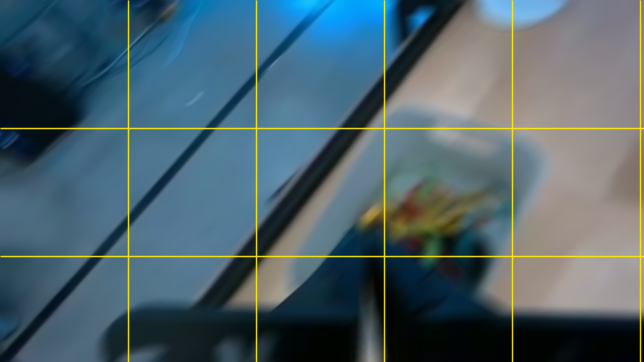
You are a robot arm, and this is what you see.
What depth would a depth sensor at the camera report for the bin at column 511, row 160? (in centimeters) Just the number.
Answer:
27.1
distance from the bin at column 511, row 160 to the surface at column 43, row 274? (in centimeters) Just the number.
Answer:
196.4
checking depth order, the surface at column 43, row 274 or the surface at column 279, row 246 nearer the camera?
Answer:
surface at column 279, row 246
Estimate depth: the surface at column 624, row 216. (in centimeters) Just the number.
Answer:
27.6
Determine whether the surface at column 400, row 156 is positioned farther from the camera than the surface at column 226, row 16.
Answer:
No
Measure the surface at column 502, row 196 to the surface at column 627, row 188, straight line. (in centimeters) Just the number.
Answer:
10.0
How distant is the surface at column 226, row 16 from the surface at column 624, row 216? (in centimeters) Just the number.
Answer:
233.8
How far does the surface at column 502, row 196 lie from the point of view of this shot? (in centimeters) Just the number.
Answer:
31.2
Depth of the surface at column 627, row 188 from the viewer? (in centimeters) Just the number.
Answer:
28.5
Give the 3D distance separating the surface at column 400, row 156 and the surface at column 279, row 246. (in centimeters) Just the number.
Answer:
16.3
